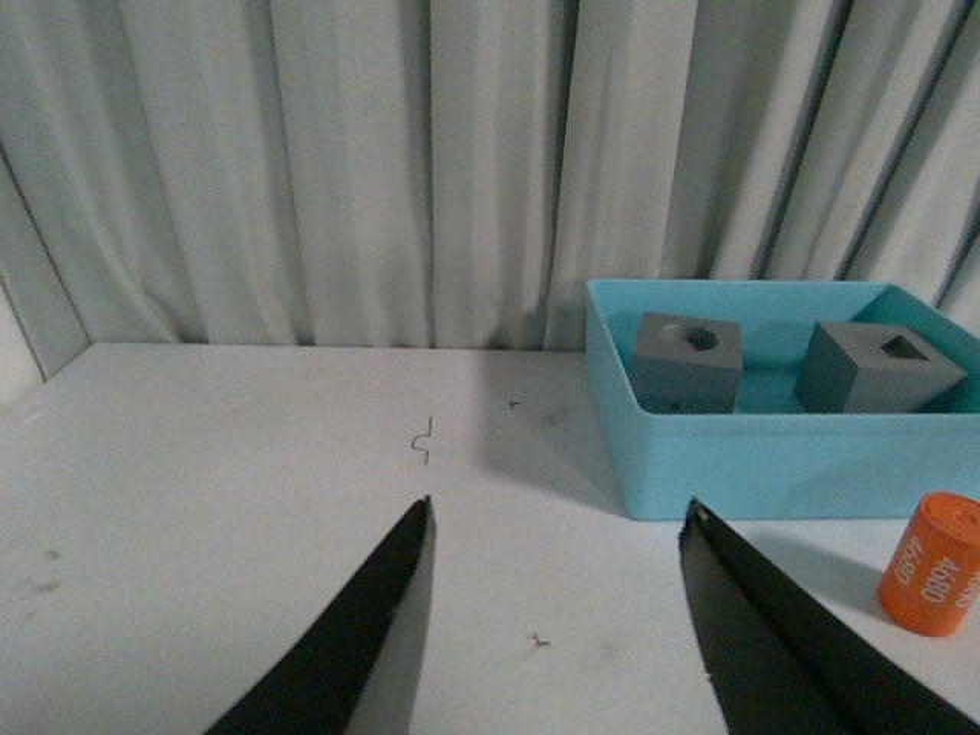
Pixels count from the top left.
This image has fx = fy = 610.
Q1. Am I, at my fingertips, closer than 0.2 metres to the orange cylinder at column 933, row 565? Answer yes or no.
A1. No

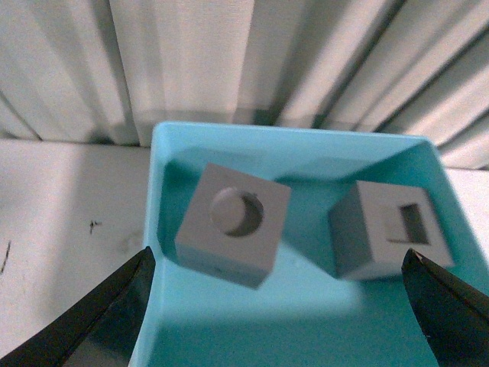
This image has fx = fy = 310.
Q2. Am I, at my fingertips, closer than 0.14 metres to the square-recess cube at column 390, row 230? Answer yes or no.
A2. No

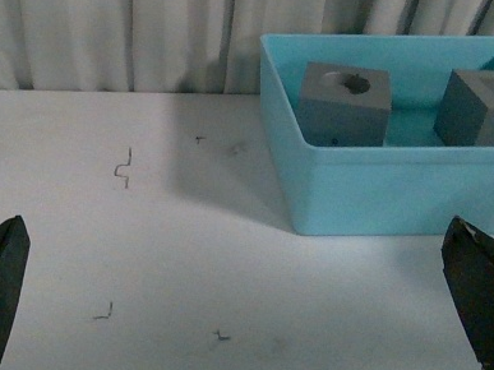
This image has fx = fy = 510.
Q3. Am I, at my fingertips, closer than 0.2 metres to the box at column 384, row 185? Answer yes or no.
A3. No

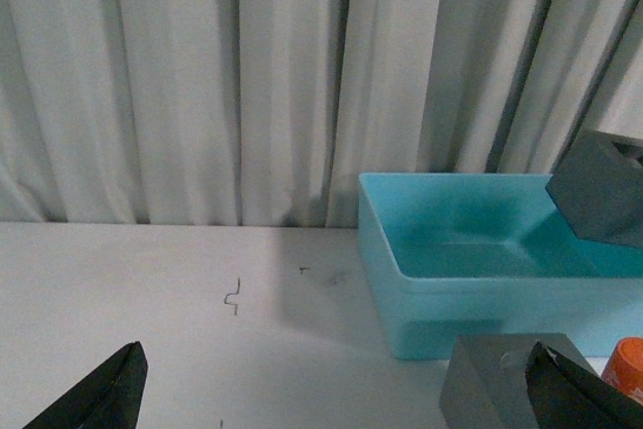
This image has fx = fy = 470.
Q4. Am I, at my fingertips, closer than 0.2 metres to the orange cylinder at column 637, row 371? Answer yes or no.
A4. No

